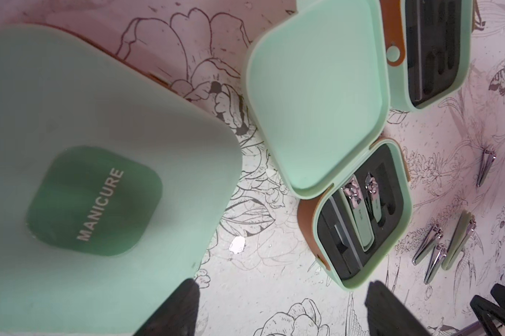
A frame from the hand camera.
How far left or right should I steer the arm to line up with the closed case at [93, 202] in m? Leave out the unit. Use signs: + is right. -0.077
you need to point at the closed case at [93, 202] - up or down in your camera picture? up
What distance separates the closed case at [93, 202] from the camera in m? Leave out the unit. 0.100
